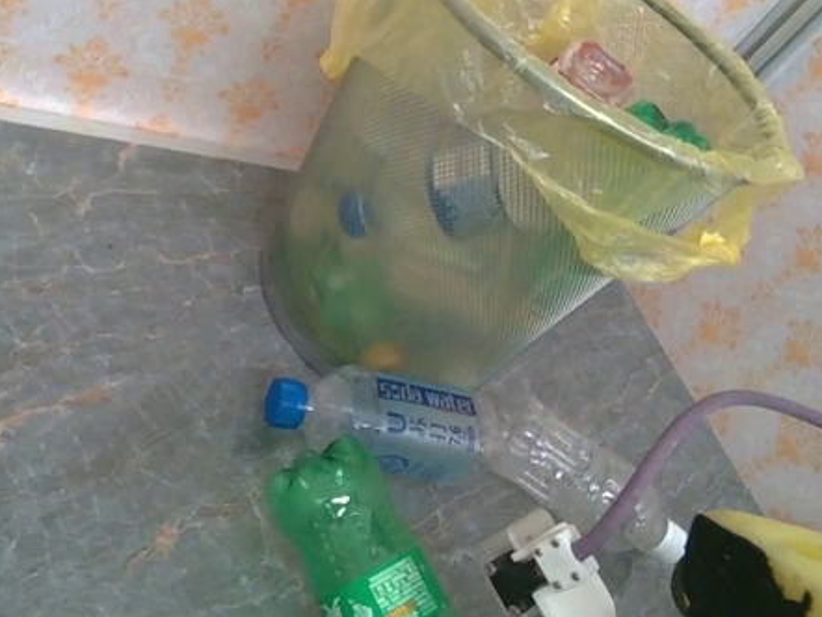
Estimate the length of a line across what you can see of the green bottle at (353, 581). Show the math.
Real size: about 5.8 cm
Endpoints: (316, 600), (420, 550)
Size in pixels = sqrt((420 - 316)^2 + (600 - 550)^2) = 115 px
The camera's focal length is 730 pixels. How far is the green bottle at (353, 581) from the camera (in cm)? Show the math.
Depth = focal length * real size / size in pixels = 730 * 5.8 / 115 = 36.8 cm
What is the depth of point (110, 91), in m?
0.63
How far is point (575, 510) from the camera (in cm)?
52.1
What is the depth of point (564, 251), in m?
0.41
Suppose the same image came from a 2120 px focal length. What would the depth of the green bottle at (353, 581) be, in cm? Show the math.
Depth = focal length * real size / size in pixels = 2120 * 5.8 / 115 = 106.9 cm
